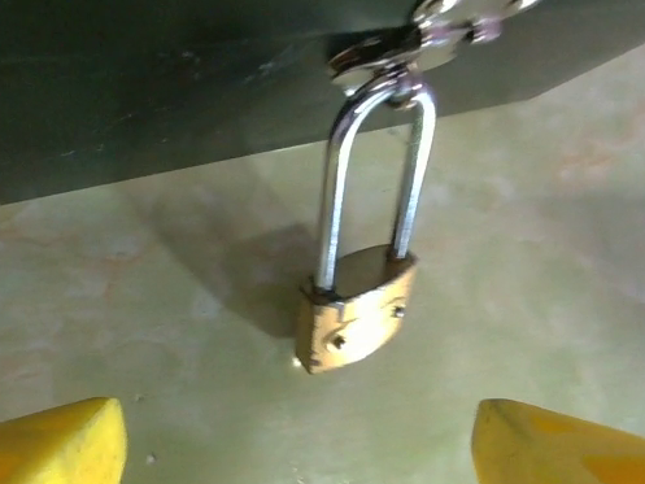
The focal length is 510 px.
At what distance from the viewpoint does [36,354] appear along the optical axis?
10.5 centimetres

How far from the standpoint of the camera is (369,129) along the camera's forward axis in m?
0.151

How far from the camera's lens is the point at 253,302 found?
0.129 m

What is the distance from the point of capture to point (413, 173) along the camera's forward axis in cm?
10.6

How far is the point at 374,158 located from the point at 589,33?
0.204 feet

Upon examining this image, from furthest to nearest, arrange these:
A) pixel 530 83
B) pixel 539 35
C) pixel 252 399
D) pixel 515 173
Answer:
pixel 515 173 > pixel 530 83 > pixel 252 399 > pixel 539 35

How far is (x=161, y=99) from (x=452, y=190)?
0.371 feet

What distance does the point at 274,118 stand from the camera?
10.5 cm

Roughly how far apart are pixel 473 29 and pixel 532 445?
6.1 cm

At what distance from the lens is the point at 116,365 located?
11.2 cm

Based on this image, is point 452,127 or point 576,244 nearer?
point 452,127

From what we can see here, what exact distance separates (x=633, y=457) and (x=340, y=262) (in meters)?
0.065

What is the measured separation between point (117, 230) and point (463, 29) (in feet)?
0.278

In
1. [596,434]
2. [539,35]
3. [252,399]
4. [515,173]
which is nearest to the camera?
[596,434]

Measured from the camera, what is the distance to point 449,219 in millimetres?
164

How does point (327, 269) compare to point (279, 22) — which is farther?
point (327, 269)

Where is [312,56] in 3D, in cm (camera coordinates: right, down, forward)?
(-0.2, -2.8, 7.6)

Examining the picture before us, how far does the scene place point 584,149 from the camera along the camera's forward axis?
201 mm

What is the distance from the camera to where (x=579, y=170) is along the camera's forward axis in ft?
0.649

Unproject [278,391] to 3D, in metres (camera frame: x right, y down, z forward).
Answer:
(-0.011, 0.038, 0.129)

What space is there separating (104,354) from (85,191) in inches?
1.47

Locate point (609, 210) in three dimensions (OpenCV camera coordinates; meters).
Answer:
(0.111, -0.012, 0.202)
